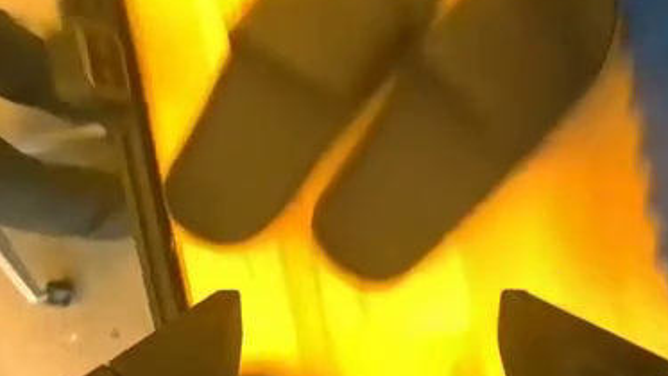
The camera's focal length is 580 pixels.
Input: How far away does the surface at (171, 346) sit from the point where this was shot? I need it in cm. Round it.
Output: 8 cm.
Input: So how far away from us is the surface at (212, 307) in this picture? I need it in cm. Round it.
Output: 9 cm.
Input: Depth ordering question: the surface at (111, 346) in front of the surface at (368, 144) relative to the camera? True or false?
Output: False.
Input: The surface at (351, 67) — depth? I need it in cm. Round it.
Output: 34 cm.
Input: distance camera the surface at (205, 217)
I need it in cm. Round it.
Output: 37 cm.
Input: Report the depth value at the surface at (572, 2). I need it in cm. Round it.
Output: 33 cm.
